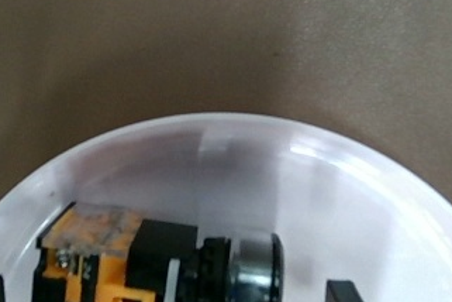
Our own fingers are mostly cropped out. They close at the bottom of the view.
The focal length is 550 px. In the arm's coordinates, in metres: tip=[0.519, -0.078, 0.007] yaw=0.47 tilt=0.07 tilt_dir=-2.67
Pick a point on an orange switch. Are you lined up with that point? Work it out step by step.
Orange switch: at (148, 298)
Spot straight below the gripper: (170, 292)
Error right in the picture ≈ -0.003 m
Error up in the picture ≈ 0.008 m
Picture right, in the arm's axes = (cos(yaw), sin(yaw)) = (cos(0.47), sin(0.47)) = (0.892, 0.453)
Picture up, in the arm's axes = (-sin(yaw), cos(yaw)) = (-0.453, 0.892)
Move = error right * picture right + error up * picture up = -0.003 * (0.892, 0.453) + 0.008 * (-0.453, 0.892) = (-0.006, 0.006) m
Target = tip + move = (0.519, -0.078) + (-0.006, 0.006) = (0.513, -0.072) m
Length of the move = sqrt((-0.006)^2 + 0.006^2) = 0.008 m
Lined up (within 0.02 m)? 0.008 < 0.02, so yes
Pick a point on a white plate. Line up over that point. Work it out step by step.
White plate: at (386, 219)
Spot straight below the gripper: (170, 292)
Error right in the picture ≈ 0.065 m
Error up in the picture ≈ 0.021 m
Picture right, in the arm's axes = (cos(yaw), sin(yaw)) = (cos(0.47), sin(0.47)) = (0.892, 0.453)
Picture up, in the arm's axes = (-sin(yaw), cos(yaw)) = (-0.453, 0.892)
Move = error right * picture right + error up * picture up = 0.065 * (0.892, 0.453) + 0.021 * (-0.453, 0.892) = (0.048, 0.048) m
Target = tip + move = (0.519, -0.078) + (0.048, 0.048) = (0.567, -0.030) m
Length of the move = sqrt(0.048^2 + 0.048^2) = 0.068 m
Already lined up (within 0.02 m)? 0.068 >= 0.02, so no
